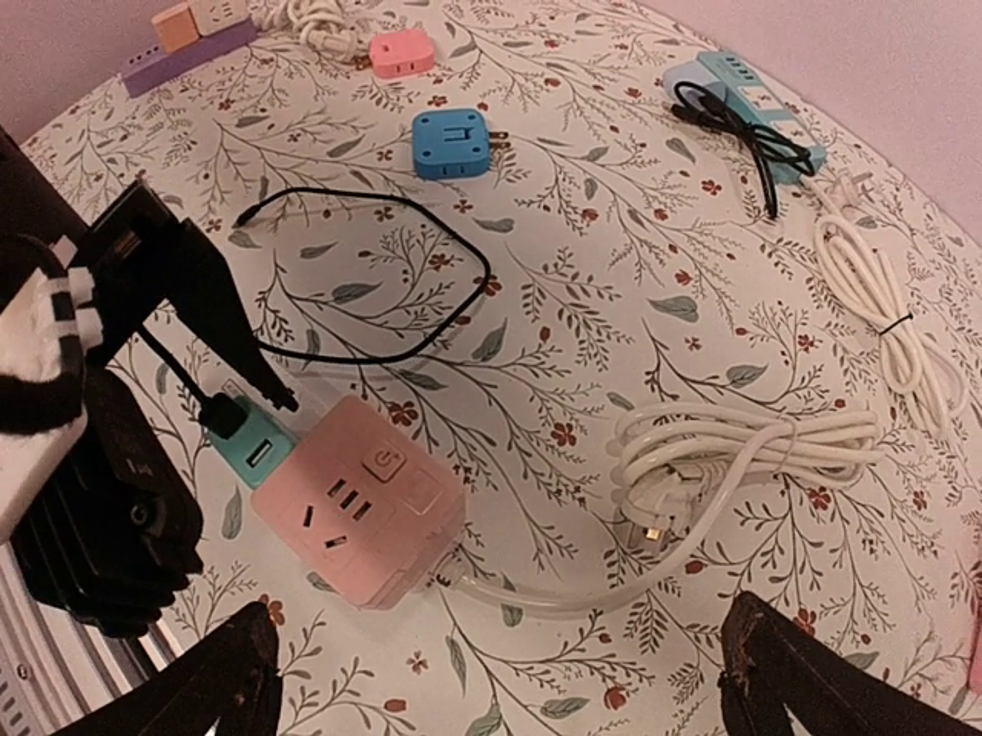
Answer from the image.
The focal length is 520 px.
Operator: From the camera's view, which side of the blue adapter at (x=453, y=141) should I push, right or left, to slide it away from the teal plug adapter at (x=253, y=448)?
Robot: left
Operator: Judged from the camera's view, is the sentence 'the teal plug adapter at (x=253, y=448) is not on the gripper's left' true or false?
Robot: false
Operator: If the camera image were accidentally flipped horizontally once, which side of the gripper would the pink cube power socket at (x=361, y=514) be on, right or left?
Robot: right
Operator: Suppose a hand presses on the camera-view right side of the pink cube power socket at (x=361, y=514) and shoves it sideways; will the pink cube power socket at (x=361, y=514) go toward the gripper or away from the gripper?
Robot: away from the gripper
